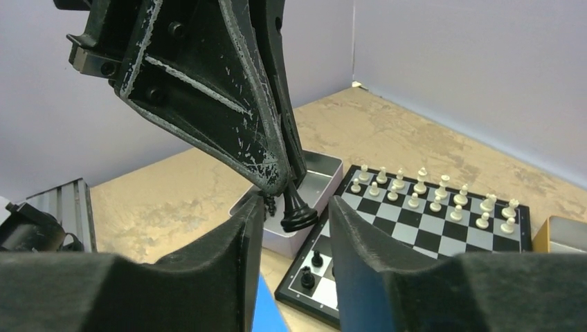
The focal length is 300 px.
Of the black pawn at pixel x=309, y=280 and the board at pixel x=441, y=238, the manipulator's fingertips sit nearer to the black pawn.
